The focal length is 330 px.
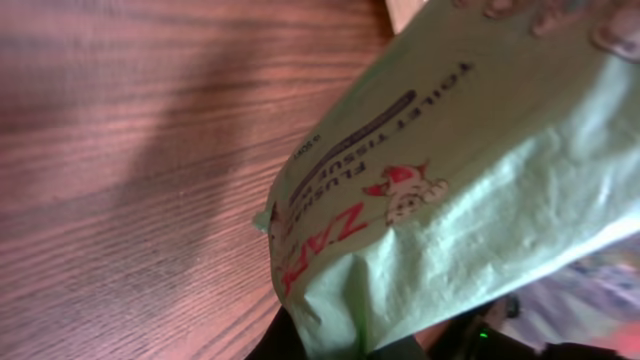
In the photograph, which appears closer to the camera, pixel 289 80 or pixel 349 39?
pixel 289 80

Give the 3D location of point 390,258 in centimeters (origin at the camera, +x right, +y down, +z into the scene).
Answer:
(1.3, 1.4, 6.0)

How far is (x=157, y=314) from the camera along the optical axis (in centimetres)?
16.1

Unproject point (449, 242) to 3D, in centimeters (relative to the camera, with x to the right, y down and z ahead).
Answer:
(2.4, 1.1, 6.0)

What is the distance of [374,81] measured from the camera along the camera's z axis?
0.083 meters

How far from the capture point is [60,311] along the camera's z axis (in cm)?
13.4

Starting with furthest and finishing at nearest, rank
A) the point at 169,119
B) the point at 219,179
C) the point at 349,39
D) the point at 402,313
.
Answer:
the point at 349,39, the point at 219,179, the point at 169,119, the point at 402,313

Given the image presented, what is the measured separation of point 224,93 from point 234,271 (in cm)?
9.9

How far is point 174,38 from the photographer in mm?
145

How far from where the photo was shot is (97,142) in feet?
0.435

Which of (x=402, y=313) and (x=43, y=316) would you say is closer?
(x=402, y=313)

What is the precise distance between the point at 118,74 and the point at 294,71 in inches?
3.61

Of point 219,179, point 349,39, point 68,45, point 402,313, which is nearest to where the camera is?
point 402,313

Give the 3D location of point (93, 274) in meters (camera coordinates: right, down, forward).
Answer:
(-0.099, 0.041, 0.140)

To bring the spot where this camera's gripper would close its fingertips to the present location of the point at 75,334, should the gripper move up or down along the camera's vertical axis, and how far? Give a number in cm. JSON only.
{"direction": "down", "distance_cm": 3.3}

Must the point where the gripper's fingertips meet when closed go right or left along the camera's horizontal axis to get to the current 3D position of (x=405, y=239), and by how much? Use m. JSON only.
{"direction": "right", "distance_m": 0.016}

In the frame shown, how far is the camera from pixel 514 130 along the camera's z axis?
57 millimetres

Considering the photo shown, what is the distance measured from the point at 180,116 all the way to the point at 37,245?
0.076 meters

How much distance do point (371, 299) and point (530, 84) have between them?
49mm

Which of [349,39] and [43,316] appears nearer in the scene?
[43,316]

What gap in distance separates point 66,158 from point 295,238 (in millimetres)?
110

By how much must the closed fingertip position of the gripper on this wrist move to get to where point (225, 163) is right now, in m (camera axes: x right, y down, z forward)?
(-0.050, -0.043, 0.077)

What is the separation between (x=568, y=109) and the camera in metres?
0.054

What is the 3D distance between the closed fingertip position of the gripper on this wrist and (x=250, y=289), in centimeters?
11.4

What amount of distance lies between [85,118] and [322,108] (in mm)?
127

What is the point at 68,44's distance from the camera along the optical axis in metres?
0.121

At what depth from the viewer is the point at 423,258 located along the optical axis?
0.061 metres
